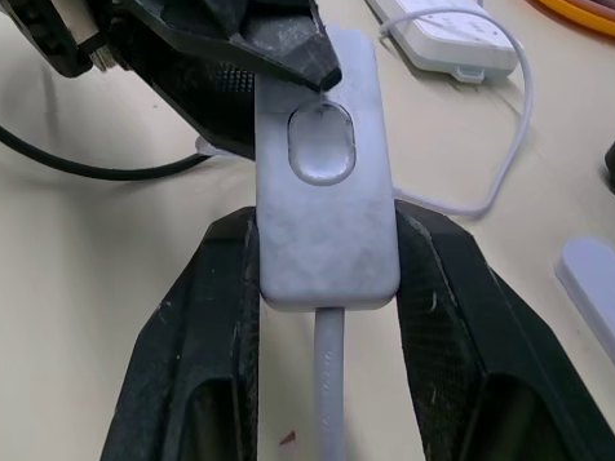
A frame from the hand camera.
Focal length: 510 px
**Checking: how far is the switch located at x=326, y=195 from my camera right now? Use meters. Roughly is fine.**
0.09 meters

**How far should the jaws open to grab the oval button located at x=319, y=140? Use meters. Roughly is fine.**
0.01 meters

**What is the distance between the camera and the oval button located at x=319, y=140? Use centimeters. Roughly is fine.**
9 centimeters

